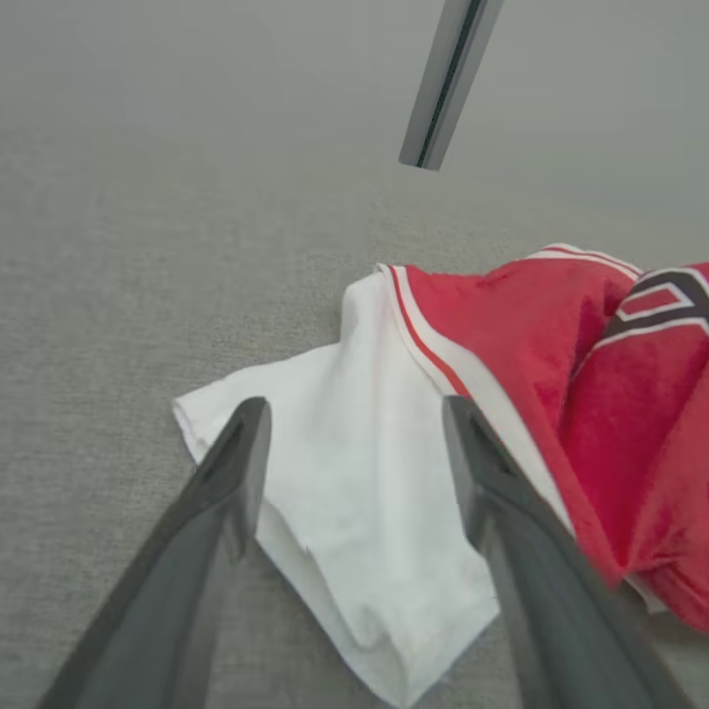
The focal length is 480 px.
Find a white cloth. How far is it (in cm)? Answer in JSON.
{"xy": [362, 538], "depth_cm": 14.1}
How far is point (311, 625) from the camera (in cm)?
13.5
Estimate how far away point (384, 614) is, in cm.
12.2
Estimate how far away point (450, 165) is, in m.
0.697
